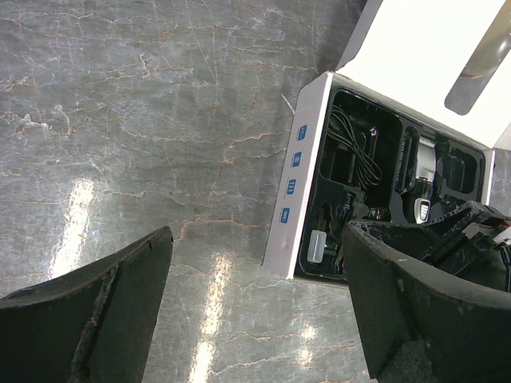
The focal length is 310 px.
does the box at <410, 51> fall within 20cm of gripper tips
(Y/N) N
